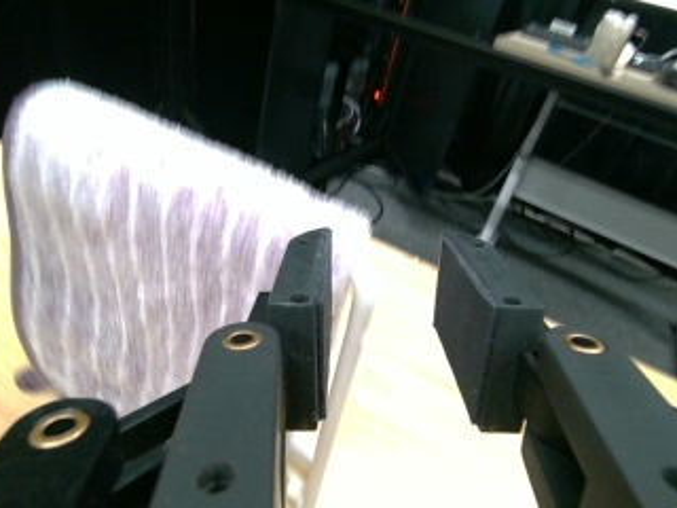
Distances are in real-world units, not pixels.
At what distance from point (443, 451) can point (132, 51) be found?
1402 millimetres

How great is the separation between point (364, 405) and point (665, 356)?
149.3 centimetres

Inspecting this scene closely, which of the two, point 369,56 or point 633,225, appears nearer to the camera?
point 633,225

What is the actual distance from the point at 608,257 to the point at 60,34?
200.5 centimetres

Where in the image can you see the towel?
(132, 263)

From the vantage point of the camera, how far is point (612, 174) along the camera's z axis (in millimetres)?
1696

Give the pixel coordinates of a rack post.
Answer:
[345,358]

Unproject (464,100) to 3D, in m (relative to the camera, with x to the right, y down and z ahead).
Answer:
(0.396, -0.482, 1.432)

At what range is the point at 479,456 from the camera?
1.029 feet

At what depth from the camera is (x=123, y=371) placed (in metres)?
0.193

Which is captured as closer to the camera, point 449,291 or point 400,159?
point 449,291

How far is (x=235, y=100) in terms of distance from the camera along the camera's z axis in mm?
1438

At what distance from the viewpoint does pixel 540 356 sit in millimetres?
69

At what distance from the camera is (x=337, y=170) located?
1.913m

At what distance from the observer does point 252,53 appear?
1326 millimetres

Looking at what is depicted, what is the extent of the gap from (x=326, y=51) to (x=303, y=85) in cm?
13.1

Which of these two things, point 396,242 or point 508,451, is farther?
point 396,242

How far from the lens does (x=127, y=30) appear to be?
4.214ft

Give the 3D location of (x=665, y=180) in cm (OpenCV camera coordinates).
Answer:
(117.7, -26.3, 161.8)
